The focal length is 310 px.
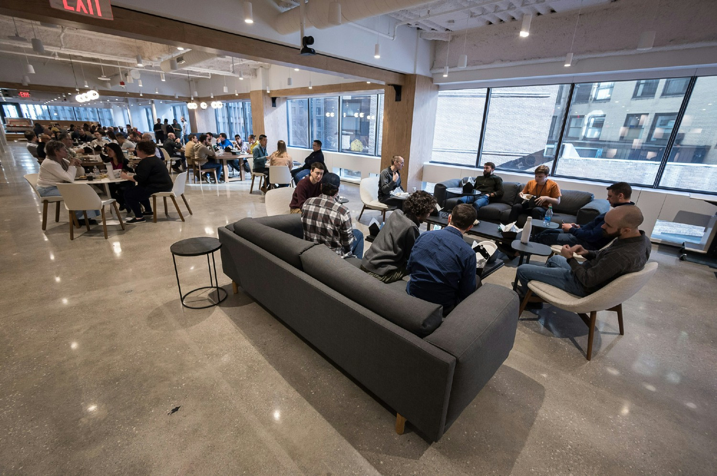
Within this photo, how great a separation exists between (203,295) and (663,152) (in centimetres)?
731

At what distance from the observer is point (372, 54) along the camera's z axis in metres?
5.90

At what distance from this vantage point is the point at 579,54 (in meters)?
5.22

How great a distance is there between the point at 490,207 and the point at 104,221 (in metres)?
6.08

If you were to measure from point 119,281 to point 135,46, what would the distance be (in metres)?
8.55

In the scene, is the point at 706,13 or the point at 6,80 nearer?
the point at 706,13

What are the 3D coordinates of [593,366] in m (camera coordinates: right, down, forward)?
(1.82, 1.00, 2.40)

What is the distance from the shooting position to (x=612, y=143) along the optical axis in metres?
5.73

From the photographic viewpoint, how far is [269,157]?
7.15m

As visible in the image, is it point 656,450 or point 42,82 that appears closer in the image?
point 656,450

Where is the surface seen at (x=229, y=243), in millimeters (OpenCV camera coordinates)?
(-1191, 46, 2861)

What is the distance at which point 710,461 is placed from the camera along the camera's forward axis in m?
1.71

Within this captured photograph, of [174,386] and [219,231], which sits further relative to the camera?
[219,231]

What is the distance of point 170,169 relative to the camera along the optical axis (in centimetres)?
954

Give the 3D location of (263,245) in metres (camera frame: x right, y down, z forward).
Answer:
(-0.78, 0.06, 2.54)

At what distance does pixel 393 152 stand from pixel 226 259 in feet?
18.2

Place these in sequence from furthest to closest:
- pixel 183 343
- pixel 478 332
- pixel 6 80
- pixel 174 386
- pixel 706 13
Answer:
pixel 6 80 > pixel 706 13 > pixel 183 343 > pixel 174 386 > pixel 478 332

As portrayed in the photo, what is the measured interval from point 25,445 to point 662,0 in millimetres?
8084

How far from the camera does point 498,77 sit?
6.17 meters

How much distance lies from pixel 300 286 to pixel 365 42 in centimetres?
537

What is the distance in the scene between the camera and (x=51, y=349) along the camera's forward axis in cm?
236

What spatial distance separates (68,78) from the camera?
40.0 ft

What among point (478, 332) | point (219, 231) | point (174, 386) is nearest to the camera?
point (478, 332)
